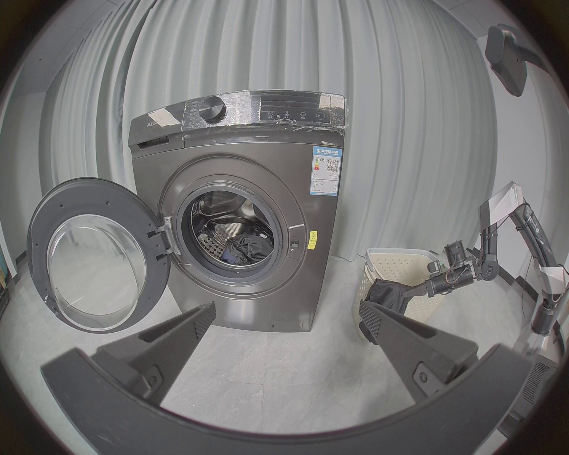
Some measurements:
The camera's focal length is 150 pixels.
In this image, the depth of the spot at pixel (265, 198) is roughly 378 mm.
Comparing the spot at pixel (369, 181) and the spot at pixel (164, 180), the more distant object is the spot at pixel (369, 181).
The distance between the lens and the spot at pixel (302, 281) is 470 mm.
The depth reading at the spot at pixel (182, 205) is 383 mm.
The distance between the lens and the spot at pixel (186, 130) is 289 mm.
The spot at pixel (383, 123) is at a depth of 739 mm.
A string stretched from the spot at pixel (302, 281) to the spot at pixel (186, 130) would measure 526 mm.
